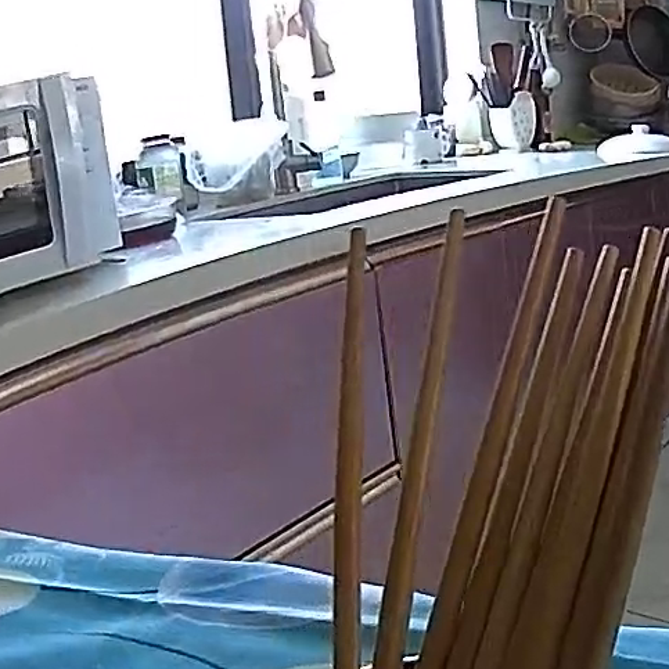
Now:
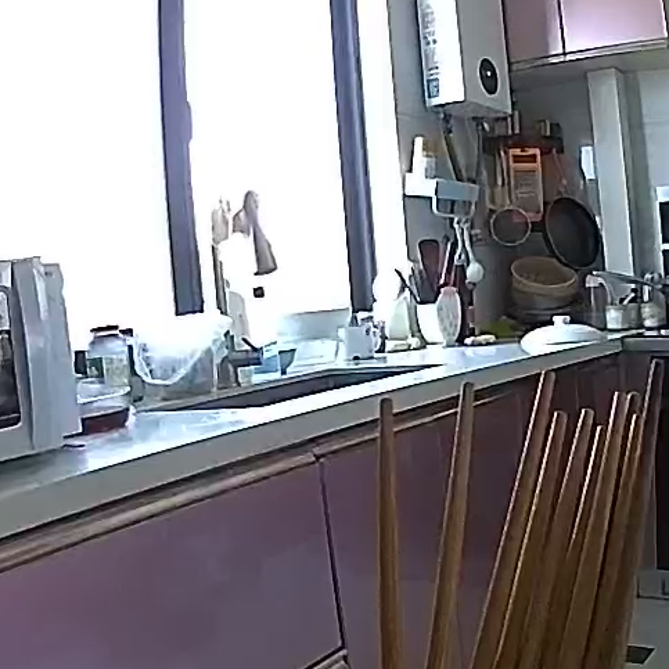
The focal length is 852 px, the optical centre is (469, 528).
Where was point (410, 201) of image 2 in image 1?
[483, 4]
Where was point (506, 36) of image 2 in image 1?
out of view
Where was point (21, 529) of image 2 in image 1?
[58, 349]
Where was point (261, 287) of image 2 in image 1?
[320, 90]
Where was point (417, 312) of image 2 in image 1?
[490, 116]
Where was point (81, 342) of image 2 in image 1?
[128, 153]
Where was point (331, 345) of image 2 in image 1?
[397, 149]
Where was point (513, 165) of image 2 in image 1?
out of view
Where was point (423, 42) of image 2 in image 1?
out of view
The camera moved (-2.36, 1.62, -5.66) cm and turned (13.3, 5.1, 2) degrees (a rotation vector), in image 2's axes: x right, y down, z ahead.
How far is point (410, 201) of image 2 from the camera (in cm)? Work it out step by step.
Match in image 1: (483, 4)
Lens distortion: too large to triangulate
Estimated depth ≈ 236.9 cm
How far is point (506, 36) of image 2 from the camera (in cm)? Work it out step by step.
Match in image 1: out of view, so can't triangulate
Estimated depth ≈ 254.2 cm
